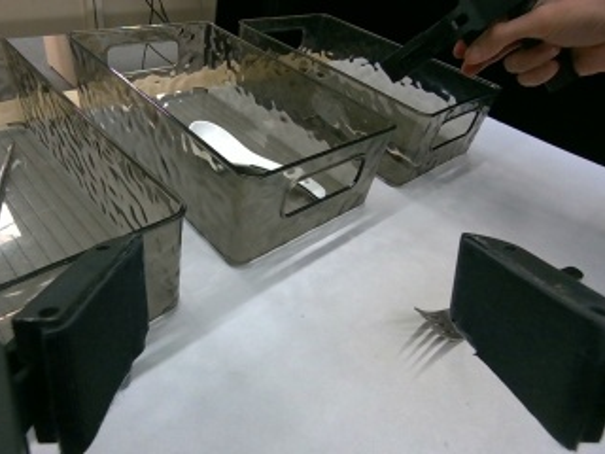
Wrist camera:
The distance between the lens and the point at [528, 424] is 239 mm.
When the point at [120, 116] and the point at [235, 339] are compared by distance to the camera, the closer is the point at [235, 339].
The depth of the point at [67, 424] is 64 mm.
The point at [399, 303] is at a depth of 289 mm.
